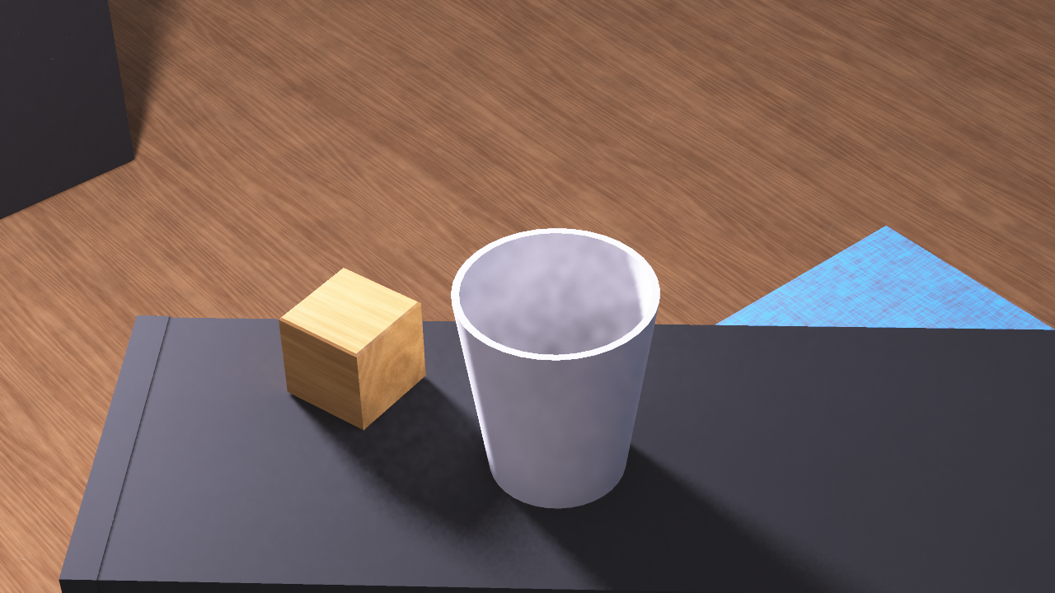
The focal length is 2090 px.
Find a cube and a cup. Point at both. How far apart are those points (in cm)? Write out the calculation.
Cube: at (353, 347), depth ≈ 83.2 cm
Cup: at (562, 400), depth ≈ 77.1 cm
Offset across the image ≈ 8.4 cm
Depth offset = 83.2 - 77.1 = 6.1 cm
Total distance = √(offset across the image² + depth offset²) = √(8.4² + 6.1²) = 10.4 cm
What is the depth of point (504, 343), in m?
0.830
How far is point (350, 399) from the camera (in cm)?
84.8
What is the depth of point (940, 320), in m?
1.664
